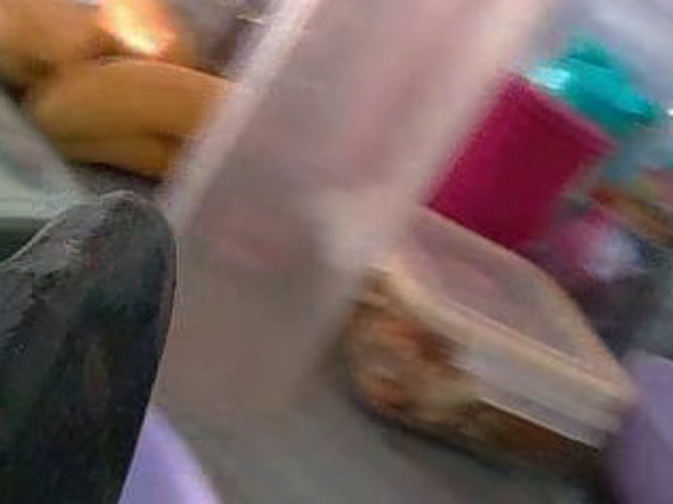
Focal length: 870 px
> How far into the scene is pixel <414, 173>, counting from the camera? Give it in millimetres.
292
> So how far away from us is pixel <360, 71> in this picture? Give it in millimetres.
277
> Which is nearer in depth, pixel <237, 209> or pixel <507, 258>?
pixel <237, 209>
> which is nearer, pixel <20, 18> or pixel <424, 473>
pixel <424, 473>
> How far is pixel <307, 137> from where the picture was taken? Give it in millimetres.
287
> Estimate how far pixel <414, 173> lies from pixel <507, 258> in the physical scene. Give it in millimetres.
194
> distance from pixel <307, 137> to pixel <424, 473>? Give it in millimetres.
173
